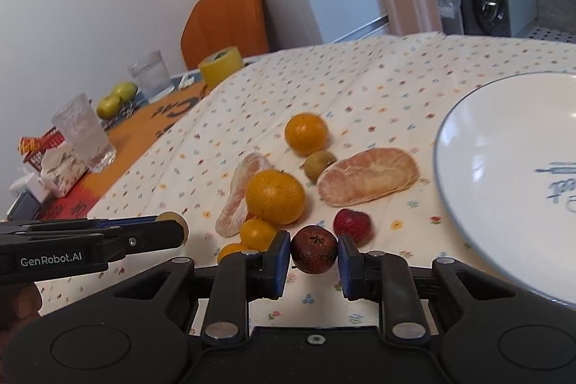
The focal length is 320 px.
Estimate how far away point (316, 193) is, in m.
0.248
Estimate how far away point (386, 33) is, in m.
1.122
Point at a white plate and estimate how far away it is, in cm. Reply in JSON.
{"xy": [542, 159], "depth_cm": 18.7}
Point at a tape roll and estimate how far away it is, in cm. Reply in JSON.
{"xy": [225, 62], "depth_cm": 51.8}
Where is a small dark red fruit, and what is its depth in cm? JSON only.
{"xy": [312, 245], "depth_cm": 12.7}
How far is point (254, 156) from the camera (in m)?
0.282
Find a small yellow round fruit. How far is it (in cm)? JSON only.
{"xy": [258, 234], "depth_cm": 21.2}
